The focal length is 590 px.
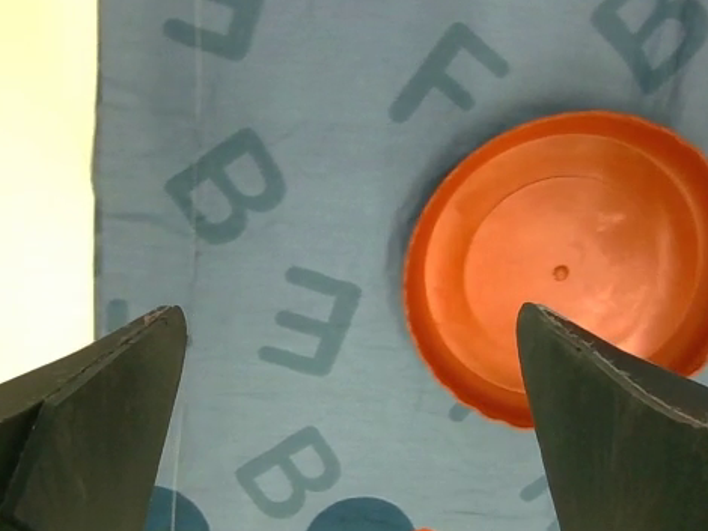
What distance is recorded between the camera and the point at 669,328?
0.329 meters

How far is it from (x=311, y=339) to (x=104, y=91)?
0.166 meters

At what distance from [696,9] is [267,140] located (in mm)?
224

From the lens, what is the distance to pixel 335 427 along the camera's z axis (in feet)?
1.125

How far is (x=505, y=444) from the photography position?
1.160ft

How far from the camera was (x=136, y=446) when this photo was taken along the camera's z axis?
0.118 m

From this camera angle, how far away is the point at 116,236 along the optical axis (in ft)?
0.989

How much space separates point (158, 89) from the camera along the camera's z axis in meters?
0.282

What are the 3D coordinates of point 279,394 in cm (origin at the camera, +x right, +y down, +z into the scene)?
(-4.2, 7.3, 33.4)

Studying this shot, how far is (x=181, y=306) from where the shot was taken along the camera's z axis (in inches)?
12.38

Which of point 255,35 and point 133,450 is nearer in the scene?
point 133,450

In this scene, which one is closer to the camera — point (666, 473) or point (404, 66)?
point (666, 473)

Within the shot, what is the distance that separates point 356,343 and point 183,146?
14.0 cm

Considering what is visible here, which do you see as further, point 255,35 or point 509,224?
point 509,224

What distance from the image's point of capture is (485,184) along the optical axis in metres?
0.303

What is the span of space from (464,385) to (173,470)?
0.174 metres

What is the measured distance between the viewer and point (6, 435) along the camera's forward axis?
75 mm

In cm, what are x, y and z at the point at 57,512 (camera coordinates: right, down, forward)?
(-4.4, 3.7, 8.8)

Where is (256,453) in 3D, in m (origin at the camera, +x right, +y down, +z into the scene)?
(-0.057, 0.109, 0.344)

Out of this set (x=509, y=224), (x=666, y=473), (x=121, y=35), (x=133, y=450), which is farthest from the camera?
(x=509, y=224)

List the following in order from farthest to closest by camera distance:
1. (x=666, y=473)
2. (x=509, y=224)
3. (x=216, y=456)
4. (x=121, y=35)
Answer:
(x=216, y=456), (x=509, y=224), (x=121, y=35), (x=666, y=473)

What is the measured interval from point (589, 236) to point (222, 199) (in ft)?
0.641

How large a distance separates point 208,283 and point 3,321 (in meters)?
0.112
